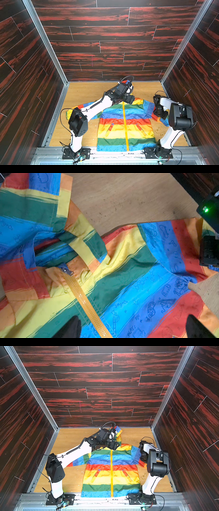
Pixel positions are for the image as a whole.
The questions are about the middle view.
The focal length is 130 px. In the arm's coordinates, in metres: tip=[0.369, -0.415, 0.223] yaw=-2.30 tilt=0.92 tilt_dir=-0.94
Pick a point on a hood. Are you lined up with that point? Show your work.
Hood: at (25, 212)
Going straight down, the gripper lands at: (103, 313)
Error right in the picture ≈ -0.190 m
Error up in the picture ≈ 0.194 m
Picture right, in the arm's axes = (cos(yaw), sin(yaw)) = (cos(-2.30), sin(-2.30)) = (-0.666, -0.746)
Picture up, in the arm's axes = (-sin(yaw), cos(yaw)) = (0.746, -0.666)
Move = error right × picture right + error up × picture up = -0.190 × (-0.666, -0.746) + 0.194 × (0.746, -0.666) = (0.271, 0.013) m
Goal = tip + move = (0.369, -0.415) + (0.271, 0.013) = (0.640, -0.402) m
Length of the move = √(0.271² + 0.013²) = 0.271 m
Lined up (within 0.02 m)? 0.271 ≥ 0.02, so no
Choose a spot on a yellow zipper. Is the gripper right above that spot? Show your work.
Yellow zipper: at (89, 307)
Going straight down, the gripper lands at: (103, 313)
Error right in the picture ≈ -0.031 m
Error up in the picture ≈ 0.012 m
Picture right, in the arm's axes = (cos(yaw), sin(yaw)) = (cos(-2.30), sin(-2.30)) = (-0.666, -0.746)
Picture up, in the arm's axes = (-sin(yaw), cos(yaw)) = (0.746, -0.666)
Move = error right × picture right + error up × picture up = -0.031 × (-0.666, -0.746) + 0.012 × (0.746, -0.666) = (0.030, 0.015) m
Goal = tip + move = (0.369, -0.415) + (0.030, 0.015) = (0.399, -0.400) m
Length of the move = √(0.030² + 0.015²) = 0.034 m
Lined up (within 0.02 m)? 0.034 ≥ 0.02, so no
